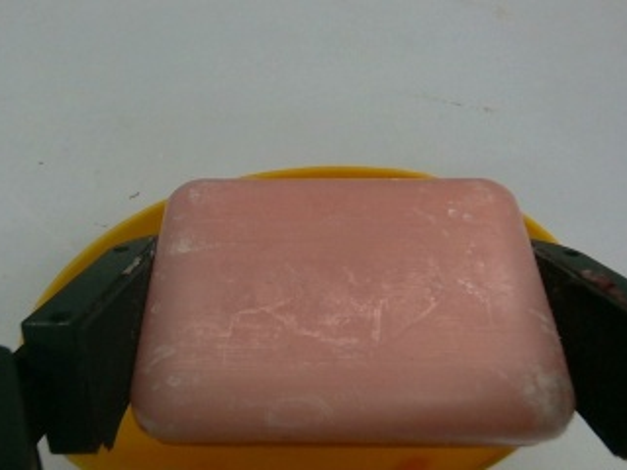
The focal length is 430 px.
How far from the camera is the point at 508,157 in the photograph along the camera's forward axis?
0.616 ft

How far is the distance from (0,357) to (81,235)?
0.11 metres

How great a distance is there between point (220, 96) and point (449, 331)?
15.8 cm

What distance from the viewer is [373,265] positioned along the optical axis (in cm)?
7.7

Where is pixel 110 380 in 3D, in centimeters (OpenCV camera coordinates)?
(-3.3, 2.4, 6.8)

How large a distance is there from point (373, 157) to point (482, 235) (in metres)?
0.11

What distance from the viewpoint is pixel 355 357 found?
0.07 metres

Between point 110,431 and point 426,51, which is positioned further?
point 426,51

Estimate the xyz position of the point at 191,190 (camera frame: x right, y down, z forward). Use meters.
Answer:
(-0.025, -0.009, 0.085)

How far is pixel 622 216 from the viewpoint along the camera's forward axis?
0.586 ft

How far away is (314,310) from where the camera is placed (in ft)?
0.24

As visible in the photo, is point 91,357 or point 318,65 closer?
point 91,357

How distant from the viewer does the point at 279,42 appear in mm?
209

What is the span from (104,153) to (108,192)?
0.78 inches

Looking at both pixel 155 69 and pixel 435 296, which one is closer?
pixel 435 296

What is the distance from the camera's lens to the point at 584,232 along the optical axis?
17.5 cm

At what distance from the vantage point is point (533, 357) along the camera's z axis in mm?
71
